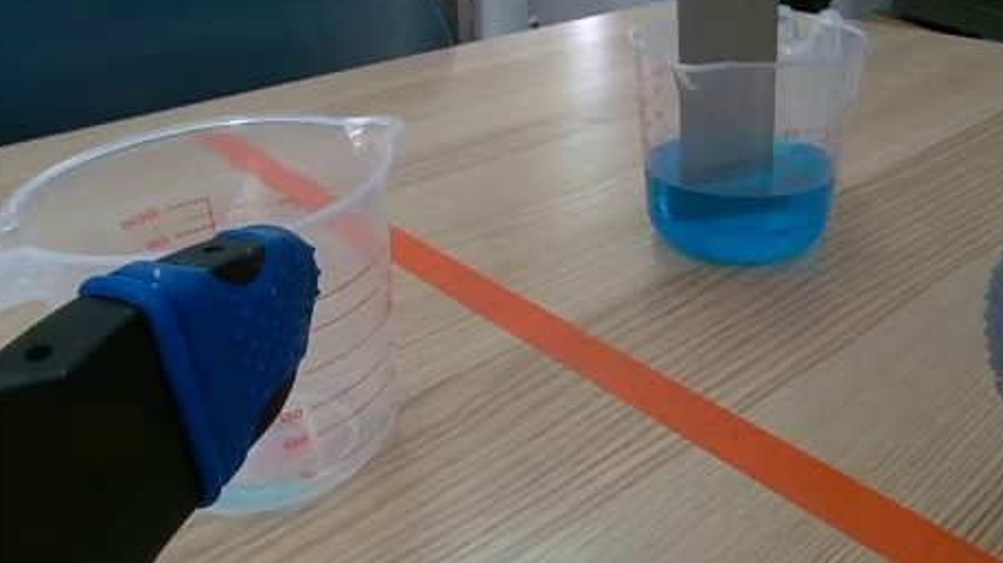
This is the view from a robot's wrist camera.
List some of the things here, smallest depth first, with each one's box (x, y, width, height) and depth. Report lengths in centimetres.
clear plastic measuring cup: [631, 9, 236, 256], 32.4 cm
blue liquid: [646, 140, 188, 125], 33.6 cm

